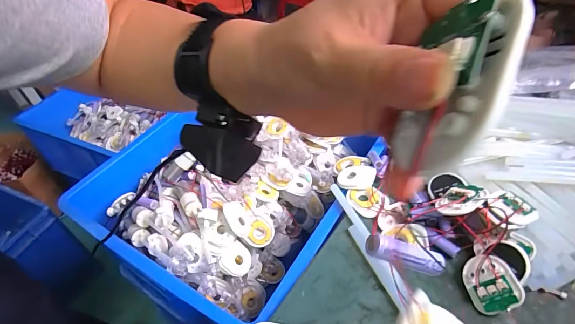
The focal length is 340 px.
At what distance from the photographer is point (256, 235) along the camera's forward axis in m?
0.569

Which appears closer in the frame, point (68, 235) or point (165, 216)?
point (165, 216)

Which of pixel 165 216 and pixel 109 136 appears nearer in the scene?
pixel 165 216

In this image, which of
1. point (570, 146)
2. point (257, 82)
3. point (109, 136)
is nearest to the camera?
point (257, 82)

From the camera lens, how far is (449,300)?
380 millimetres

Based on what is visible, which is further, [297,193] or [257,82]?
[297,193]

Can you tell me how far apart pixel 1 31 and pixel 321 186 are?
600 millimetres

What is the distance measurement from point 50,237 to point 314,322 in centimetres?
99.7

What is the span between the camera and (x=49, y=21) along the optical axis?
21.4 centimetres

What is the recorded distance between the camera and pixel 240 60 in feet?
0.583

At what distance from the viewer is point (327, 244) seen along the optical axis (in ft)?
1.475

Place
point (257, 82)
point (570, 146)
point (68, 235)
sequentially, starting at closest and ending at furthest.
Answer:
point (257, 82) < point (570, 146) < point (68, 235)

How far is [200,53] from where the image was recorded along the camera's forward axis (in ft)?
0.670

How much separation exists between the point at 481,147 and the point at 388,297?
264mm

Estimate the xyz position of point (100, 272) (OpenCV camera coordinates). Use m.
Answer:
(-0.635, 0.375, 1.151)

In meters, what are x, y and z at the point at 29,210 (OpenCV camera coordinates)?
(-0.750, 0.142, 0.987)

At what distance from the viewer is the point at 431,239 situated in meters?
0.417

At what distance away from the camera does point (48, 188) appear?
1.400 metres

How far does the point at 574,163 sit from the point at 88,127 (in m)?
1.413

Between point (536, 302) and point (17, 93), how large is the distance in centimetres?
224.9

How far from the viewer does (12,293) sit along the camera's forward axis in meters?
0.476

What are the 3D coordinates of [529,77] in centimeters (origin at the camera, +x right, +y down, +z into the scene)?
(41.8, -14.5, 58.4)

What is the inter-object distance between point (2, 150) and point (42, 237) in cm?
80.0
